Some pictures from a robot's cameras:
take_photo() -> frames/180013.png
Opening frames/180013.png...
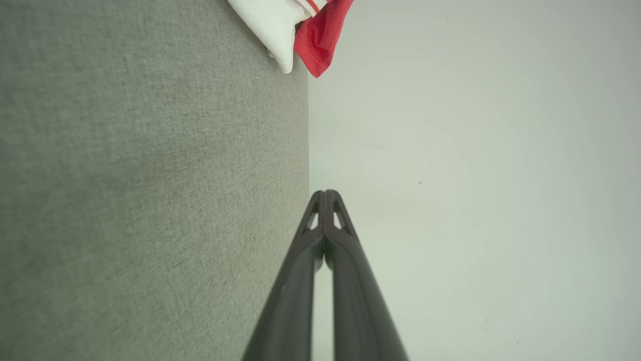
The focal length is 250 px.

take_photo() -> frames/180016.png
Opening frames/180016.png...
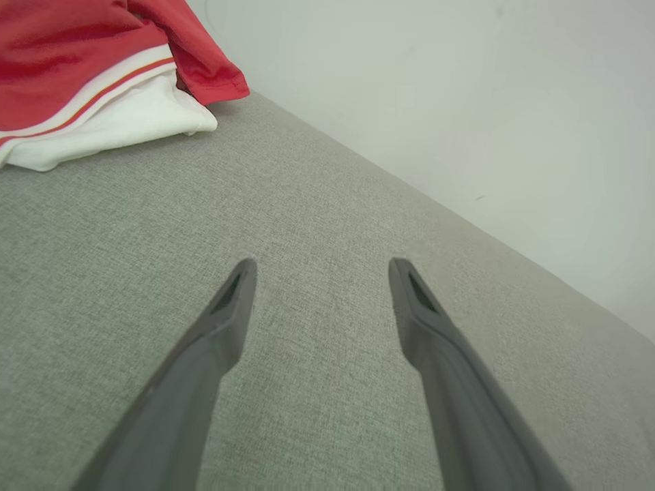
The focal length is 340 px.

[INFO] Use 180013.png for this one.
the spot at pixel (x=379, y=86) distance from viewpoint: 0.466m.
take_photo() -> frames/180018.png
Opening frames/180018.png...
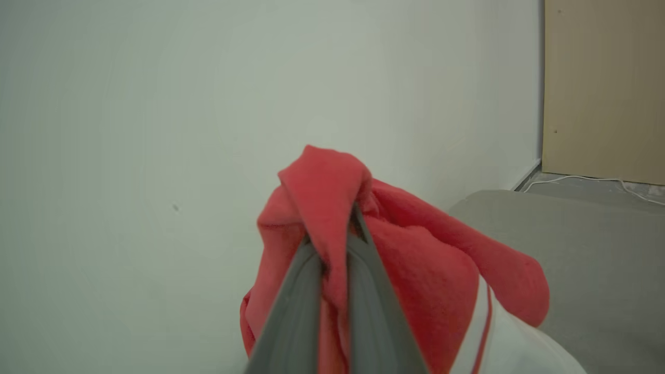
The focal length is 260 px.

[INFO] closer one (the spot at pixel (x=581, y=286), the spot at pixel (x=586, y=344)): The spot at pixel (x=586, y=344).
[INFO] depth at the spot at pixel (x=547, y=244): 0.444m.
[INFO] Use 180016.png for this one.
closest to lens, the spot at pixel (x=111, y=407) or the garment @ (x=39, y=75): The spot at pixel (x=111, y=407).
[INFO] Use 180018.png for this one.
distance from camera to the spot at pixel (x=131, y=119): 0.339m.
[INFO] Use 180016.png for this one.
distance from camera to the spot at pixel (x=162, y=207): 0.191m.
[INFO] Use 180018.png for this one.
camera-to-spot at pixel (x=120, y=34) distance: 0.325m.
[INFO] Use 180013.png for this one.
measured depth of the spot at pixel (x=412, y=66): 0.444m.
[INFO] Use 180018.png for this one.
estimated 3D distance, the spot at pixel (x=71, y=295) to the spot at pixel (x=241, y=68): 0.399m.
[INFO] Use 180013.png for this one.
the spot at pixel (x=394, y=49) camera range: 0.440m.
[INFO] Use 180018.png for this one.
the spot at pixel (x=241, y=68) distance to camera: 0.409m.
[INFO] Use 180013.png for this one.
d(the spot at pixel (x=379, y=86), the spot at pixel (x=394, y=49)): 0.068m.
